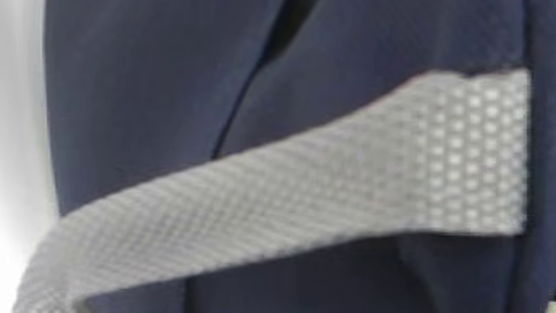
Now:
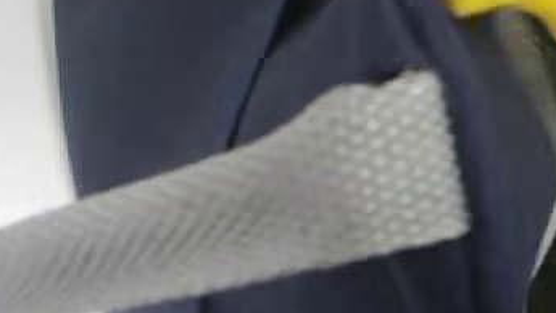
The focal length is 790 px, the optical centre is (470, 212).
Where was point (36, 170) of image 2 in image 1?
[25, 196]
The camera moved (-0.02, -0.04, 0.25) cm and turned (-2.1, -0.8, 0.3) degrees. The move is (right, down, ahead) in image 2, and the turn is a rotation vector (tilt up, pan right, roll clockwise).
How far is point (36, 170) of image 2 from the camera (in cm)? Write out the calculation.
Same point in image 1: (25, 196)
Lens distortion: small
With the camera's turn undone = (25, 196) rotated by (2.1, 0.8, -0.3) degrees = (39, 170)
Disparity in x = 39 - 36 = 3 px, too small to triangulate
Depth by eye ≈ 29.0 cm
